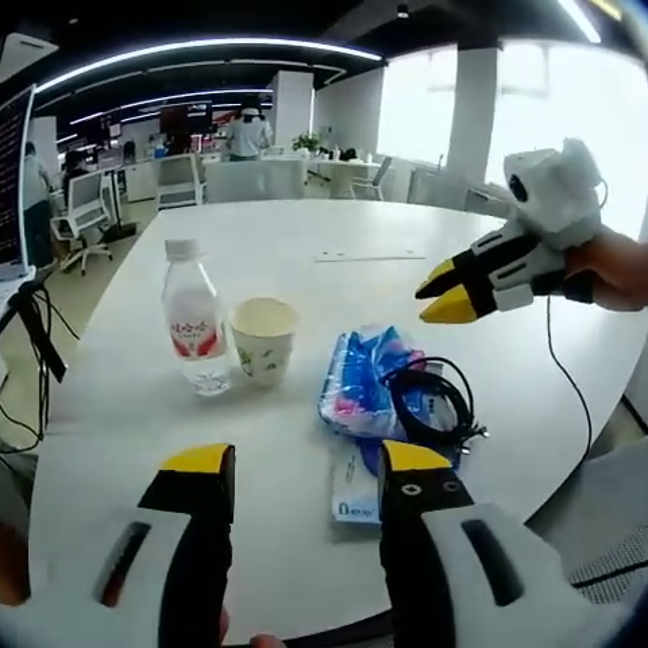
**Question:** Which is the more faraway one, the paper cup seen at <262, 339> or the white round table seen at <313, 231>?
**Answer:** white round table

**Question:** How much distance separates the camera from the small white-blue packet seen at <355, 489>? (Unit: cm) Round it. Just the number.
**Answer:** 21

**Question:** Confirm or deny: the paper cup seen at <262, 339> is wider than 11 cm.
**Answer:** No

**Question:** Estimate the physical length of the paper cup seen at <262, 339> from the picture. (Unit: cm) Round it. Just the number.
**Answer:** 10

**Question:** Tell me the distance from the viewpoint to the blue-pink tissue pack seen at <361, 378>. (Unit: cm) Round it. Just the number.
**Answer:** 29

